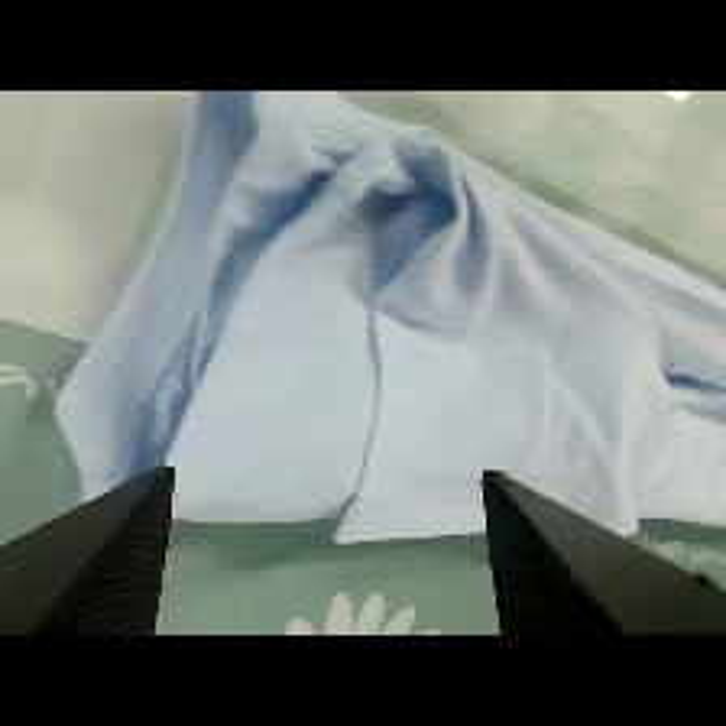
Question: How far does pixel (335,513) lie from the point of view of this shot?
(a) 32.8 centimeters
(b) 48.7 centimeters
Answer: (a) 32.8 centimeters

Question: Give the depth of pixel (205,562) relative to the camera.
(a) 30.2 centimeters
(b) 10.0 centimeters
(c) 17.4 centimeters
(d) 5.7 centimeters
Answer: (a) 30.2 centimeters

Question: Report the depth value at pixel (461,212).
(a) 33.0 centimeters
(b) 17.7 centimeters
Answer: (a) 33.0 centimeters

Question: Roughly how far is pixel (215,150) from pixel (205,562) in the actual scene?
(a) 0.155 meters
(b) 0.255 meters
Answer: (a) 0.155 meters

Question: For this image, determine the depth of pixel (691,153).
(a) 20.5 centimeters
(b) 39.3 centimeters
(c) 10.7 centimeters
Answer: (b) 39.3 centimeters

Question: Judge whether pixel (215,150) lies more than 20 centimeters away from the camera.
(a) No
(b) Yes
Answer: (b) Yes

